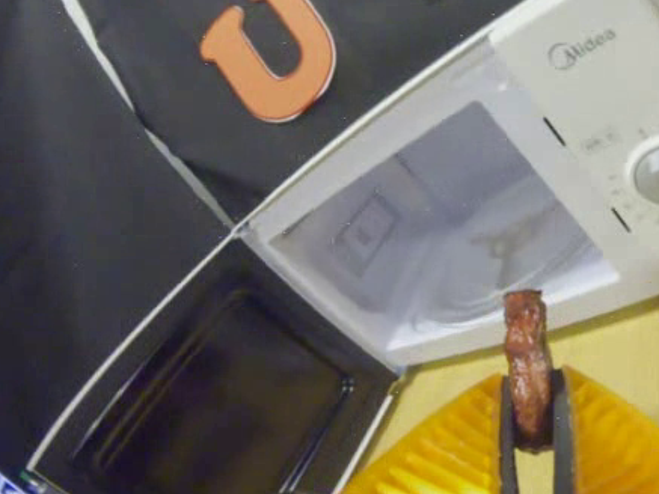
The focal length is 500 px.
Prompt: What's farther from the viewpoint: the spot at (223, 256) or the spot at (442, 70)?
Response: spot at (223, 256)

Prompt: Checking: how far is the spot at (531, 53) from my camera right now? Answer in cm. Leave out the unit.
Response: 19.6

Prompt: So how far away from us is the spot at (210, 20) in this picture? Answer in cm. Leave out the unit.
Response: 82.2

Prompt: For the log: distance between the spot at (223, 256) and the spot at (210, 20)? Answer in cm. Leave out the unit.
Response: 63.0

